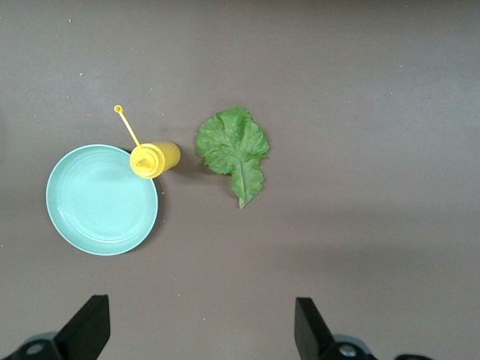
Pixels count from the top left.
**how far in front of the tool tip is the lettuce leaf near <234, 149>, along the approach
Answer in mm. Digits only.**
393

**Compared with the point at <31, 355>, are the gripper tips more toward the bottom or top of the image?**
top

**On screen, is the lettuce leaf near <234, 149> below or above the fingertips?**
above

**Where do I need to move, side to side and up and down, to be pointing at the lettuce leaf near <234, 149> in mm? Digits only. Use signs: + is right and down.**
[28, -82]

